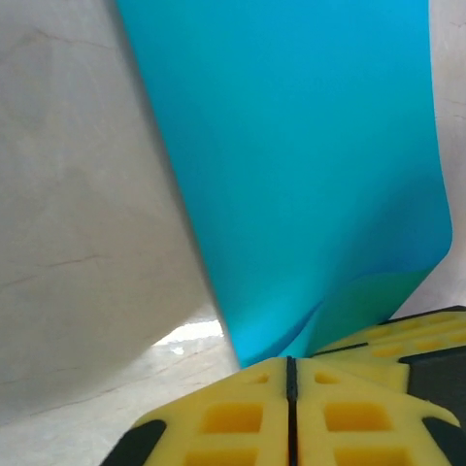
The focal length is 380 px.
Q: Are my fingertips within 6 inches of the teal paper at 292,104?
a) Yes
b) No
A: a)
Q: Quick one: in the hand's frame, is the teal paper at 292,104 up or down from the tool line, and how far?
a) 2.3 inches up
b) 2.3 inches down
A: a)
